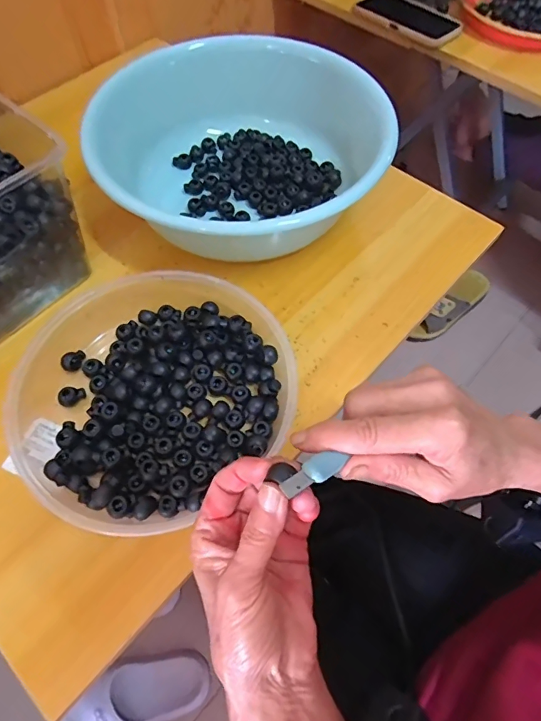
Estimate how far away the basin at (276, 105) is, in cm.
46.6
